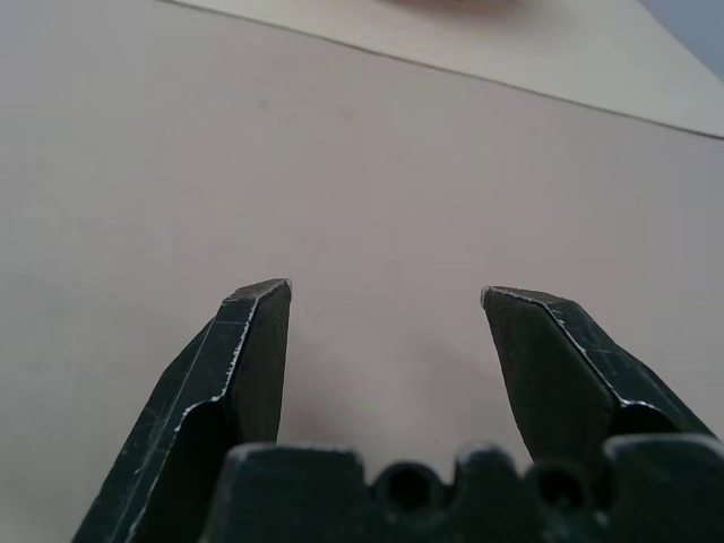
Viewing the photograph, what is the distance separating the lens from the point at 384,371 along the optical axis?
0.111m

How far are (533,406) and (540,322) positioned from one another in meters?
0.016

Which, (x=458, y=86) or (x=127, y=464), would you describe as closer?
(x=127, y=464)

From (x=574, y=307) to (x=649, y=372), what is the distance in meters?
0.015

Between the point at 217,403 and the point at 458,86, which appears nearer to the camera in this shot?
the point at 217,403

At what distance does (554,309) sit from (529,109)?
202mm

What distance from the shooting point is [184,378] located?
0.062 meters

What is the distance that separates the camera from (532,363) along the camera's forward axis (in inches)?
3.12

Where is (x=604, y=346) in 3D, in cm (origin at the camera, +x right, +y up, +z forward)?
(3.7, -1.1, 6.6)

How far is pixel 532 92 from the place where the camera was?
25.3 centimetres

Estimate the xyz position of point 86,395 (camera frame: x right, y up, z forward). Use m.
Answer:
(-0.063, -0.029, 0.103)

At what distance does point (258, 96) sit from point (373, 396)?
13.9 centimetres

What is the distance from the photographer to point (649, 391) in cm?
6.0

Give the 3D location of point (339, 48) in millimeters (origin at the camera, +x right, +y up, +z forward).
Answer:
(-9, 113, 225)

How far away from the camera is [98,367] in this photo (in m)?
0.107

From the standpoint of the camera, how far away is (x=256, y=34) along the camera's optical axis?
0.213 metres

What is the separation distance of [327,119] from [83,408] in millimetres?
141

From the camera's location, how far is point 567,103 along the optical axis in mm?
257

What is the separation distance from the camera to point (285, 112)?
7.33 inches
